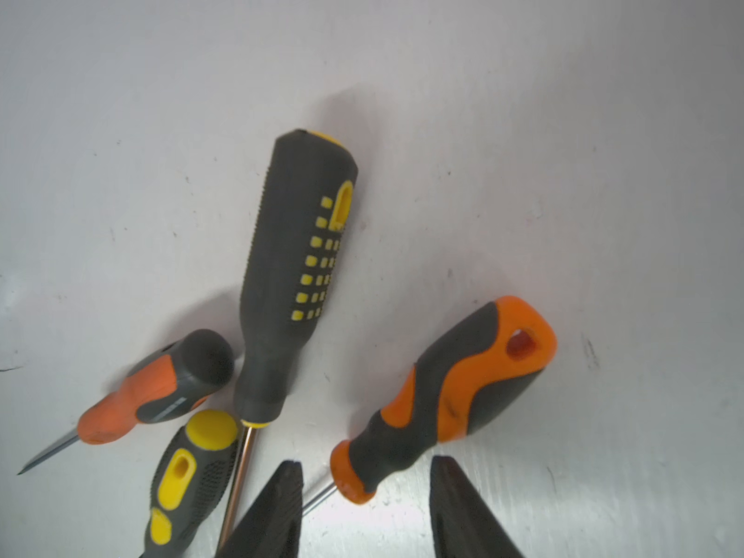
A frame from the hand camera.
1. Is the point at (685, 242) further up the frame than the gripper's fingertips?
Yes.
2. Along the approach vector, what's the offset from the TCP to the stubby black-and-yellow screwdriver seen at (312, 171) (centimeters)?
Around 3.0 centimeters to go.
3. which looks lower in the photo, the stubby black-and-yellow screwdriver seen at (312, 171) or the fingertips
In the photo, the fingertips appear lower than the stubby black-and-yellow screwdriver seen at (312, 171).
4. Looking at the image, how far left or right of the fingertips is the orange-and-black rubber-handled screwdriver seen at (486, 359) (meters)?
0.037 meters to the right or so.
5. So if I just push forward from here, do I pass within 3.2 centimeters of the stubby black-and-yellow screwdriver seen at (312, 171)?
No
